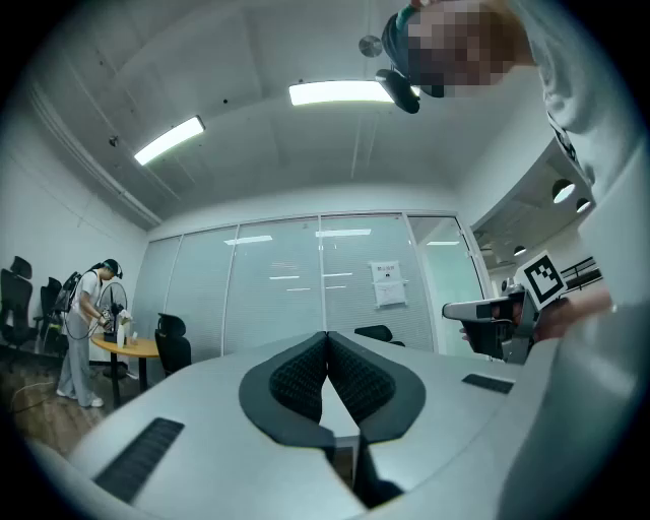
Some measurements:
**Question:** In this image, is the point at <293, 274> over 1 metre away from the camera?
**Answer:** Yes.

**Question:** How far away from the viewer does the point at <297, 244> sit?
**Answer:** 1.94 metres.

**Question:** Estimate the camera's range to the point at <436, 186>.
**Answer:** 2.35 metres.

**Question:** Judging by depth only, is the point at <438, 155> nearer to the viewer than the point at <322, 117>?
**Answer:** No.

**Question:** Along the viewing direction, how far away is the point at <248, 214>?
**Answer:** 2.17 metres.

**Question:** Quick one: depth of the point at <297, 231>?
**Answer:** 2.02 metres.

